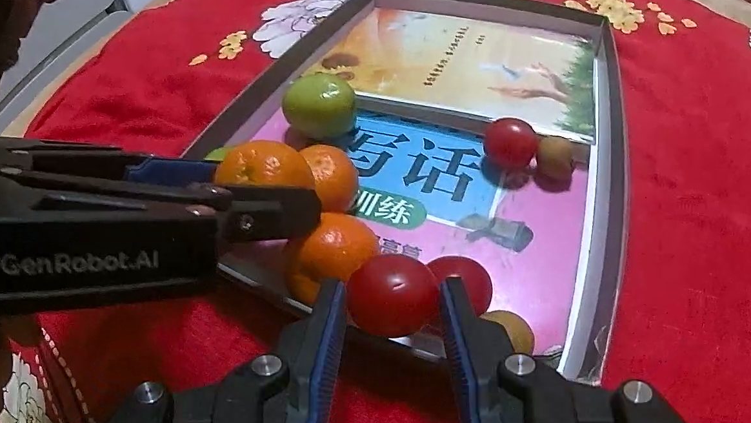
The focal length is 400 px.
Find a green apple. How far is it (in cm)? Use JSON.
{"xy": [319, 104], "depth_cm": 22.1}
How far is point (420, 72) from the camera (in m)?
0.270
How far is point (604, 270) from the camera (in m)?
0.152
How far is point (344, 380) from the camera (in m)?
0.150
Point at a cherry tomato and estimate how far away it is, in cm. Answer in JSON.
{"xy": [393, 294], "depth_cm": 12.1}
